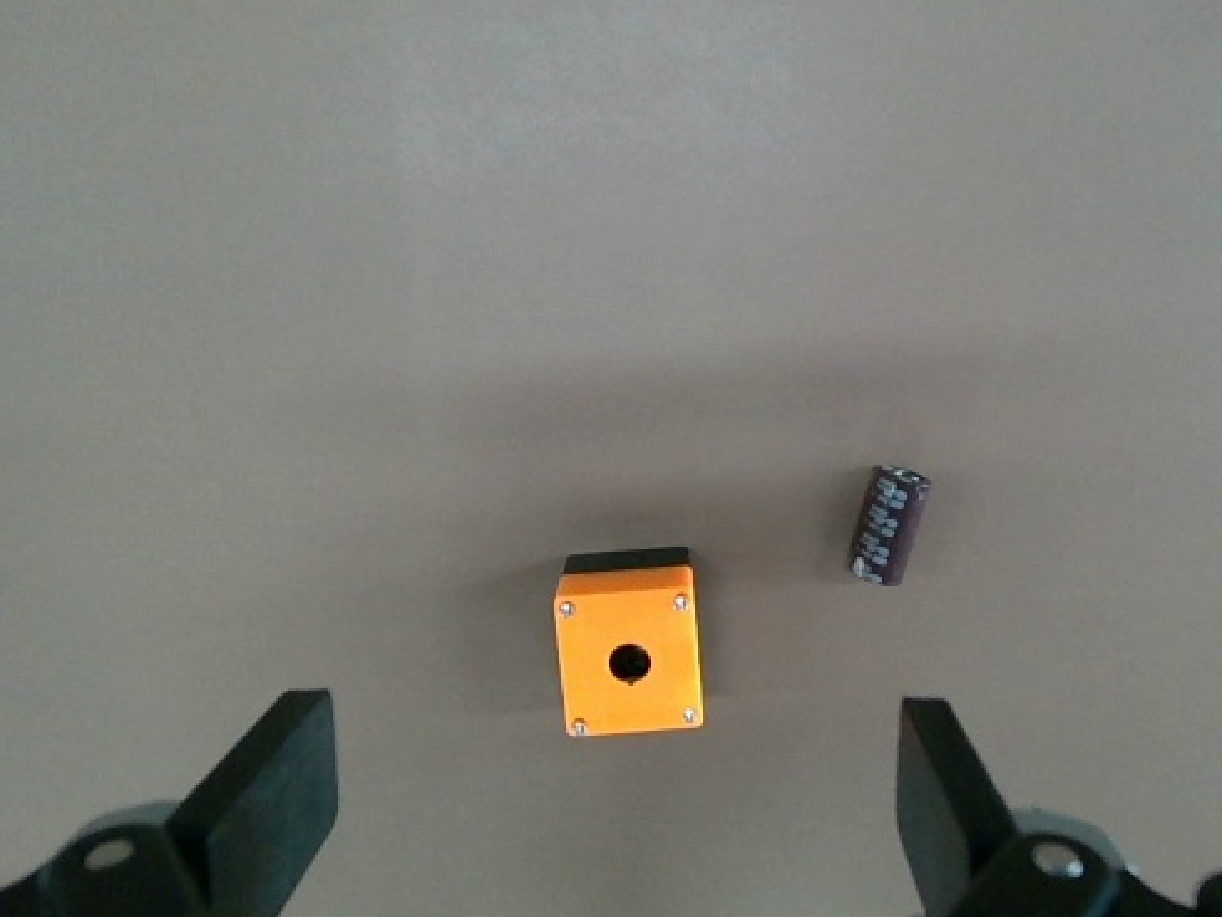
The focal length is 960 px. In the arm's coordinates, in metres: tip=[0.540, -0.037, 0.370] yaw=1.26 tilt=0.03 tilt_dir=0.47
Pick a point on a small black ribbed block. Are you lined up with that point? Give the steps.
Small black ribbed block: pixel (890, 523)
Where the gripper would land: (650, 389)
Error right in the picture: about 0.129 m
Error up in the picture: about -0.071 m
Picture right, in the arm's axes = (cos(yaw), sin(yaw)) = (cos(1.26), sin(1.26)) = (0.306, 0.952)
Picture up, in the arm's axes = (-sin(yaw), cos(yaw)) = (-0.952, 0.306)
Move = error right * picture right + error up * picture up = 0.129 * (0.306, 0.952) + (-0.071) * (-0.952, 0.306) = (0.107, 0.101) m
Target = tip + move = (0.540, -0.037) + (0.107, 0.101) = (0.647, 0.064) m
Length of the move = sqrt(0.107^2 + 0.101^2) = 0.147 m
Lined up (within 0.02 m)? 0.147 >= 0.02, so no
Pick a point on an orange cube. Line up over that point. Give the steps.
Orange cube: pixel (632, 649)
Where the gripper would land: (650, 389)
Error right in the picture: about -0.012 m
Error up in the picture: about -0.134 m
Picture right, in the arm's axes = (cos(yaw), sin(yaw)) = (cos(1.26), sin(1.26)) = (0.306, 0.952)
Picture up, in the arm's axes = (-sin(yaw), cos(yaw)) = (-0.952, 0.306)
Move = error right * picture right + error up * picture up = -0.012 * (0.306, 0.952) + (-0.134) * (-0.952, 0.306) = (0.124, -0.052) m
Target = tip + move = (0.540, -0.037) + (0.124, -0.052) = (0.664, -0.089) m
Length of the move = sqrt(0.124^2 + (-0.052)^2) = 0.134 m
Lined up before the move (within 0.02 m)? 0.134 >= 0.02, so no
